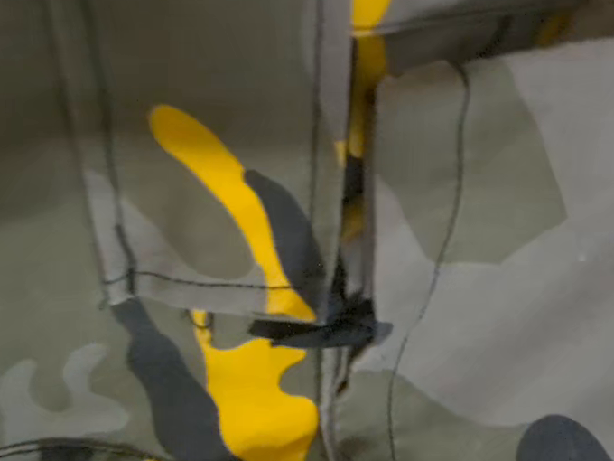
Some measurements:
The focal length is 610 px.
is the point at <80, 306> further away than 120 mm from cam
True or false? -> True.
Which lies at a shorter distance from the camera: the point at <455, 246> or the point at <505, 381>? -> point at <455, 246>
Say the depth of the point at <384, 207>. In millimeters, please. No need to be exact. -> 153
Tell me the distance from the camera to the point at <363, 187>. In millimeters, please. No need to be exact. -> 155
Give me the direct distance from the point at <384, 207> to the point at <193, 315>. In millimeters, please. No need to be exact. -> 66
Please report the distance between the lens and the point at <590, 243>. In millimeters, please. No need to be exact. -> 191
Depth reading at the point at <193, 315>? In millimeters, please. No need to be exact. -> 182
